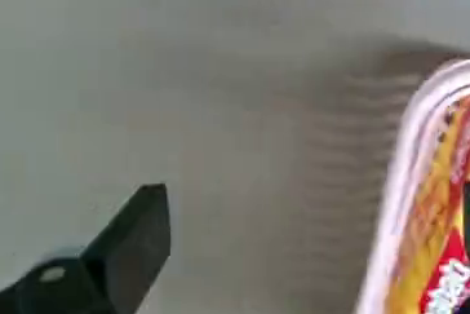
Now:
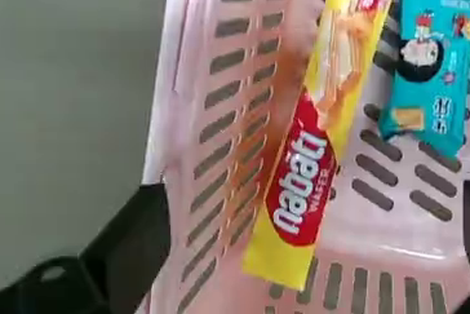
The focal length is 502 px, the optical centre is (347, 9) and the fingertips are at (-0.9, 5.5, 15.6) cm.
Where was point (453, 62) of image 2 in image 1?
out of view
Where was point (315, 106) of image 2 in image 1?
[464, 243]
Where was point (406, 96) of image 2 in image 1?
out of view
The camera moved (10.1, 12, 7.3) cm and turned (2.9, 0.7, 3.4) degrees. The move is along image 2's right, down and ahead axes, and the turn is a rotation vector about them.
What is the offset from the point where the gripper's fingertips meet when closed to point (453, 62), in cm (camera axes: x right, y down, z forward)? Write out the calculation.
Match in image 1: out of view, so can't triangulate
Estimated depth ≈ 30.8 cm
Right of the camera = (x - centre x) × depth / focal length = (453 - 347) × 30.8 / 502 = 6.5 cm
Down from the camera = (y - centre y) × depth / focal length = (62 - 9) × 30.8 / 502 = 3.3 cm
From the fingertips = (right, down, depth) - fingertips = (6.5, 3.3, 30.8) - (-0.9, 5.5, 15.6) = (7.4, -2.2, 15.2) cm
Would closing now pinch that exact spot? no
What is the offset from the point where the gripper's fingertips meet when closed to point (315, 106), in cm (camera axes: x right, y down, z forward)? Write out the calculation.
Match in image 1: (464, 243)
Lens distortion: small
Corrected for the turn = (464, 243) rotated by (-2.9, -0.7, -3.4) degrees = (475, 267)
Shift in y = 267 - 106 = 161 px
Pixels from centre = 267 - 9 = 258 px
Depth = (focal length × move down - pixels from centre × move ahead) / shift = (502 × 12 - 258 × 7.3) / 161 = (6024 - 1883.4) / 161 = 4140.6 / 161 = 25.7 cm
Right of the camera = (x - centre x) × depth / focal length = (315 - 347) × 25.7 / 502 = -1.6 cm
Down from the camera = (y - centre y) × depth / focal length = (106 - 9) × 25.7 / 502 = 5.0 cm
From the fingertips = (right, down, depth) - fingertips = (-1.6, 5.0, 25.7) - (-0.9, 5.5, 15.6) = (-0.7, -0.5, 10.1) cm
Would closing now pinch that exact spot? no
